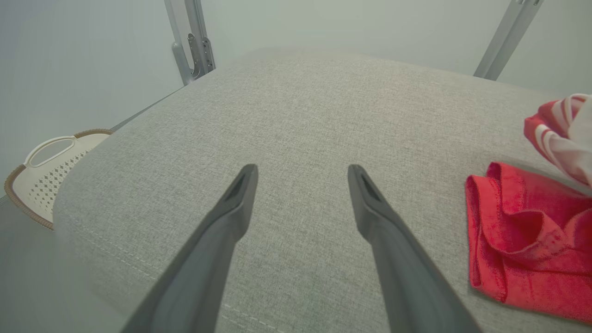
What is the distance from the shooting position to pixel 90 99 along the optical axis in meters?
0.542

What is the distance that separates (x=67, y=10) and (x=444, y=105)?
2.406ft

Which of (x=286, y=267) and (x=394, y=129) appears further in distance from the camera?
(x=394, y=129)

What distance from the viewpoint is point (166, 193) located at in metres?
0.189

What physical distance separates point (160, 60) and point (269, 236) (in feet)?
2.499

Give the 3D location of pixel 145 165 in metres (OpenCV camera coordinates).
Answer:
(-0.142, 0.005, 0.208)

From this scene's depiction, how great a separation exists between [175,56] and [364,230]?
0.864 metres

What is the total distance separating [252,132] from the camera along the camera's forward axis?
235mm

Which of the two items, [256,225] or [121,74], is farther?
[121,74]

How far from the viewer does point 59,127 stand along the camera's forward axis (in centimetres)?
49.5

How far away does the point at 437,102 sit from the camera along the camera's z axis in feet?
0.933

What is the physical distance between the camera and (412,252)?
6.7 cm

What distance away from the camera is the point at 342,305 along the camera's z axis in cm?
13.8

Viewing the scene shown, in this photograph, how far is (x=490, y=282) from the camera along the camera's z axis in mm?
136

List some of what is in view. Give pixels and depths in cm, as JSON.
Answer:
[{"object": "basket", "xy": [51, 170], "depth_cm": 44.4}, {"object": "garment", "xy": [523, 240], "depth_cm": 14.4}]

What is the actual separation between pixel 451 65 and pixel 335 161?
0.677 m

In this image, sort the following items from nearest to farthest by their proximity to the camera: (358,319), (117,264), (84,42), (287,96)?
(358,319)
(117,264)
(287,96)
(84,42)

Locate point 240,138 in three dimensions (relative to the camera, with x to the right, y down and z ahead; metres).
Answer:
(-0.057, -0.022, 0.229)
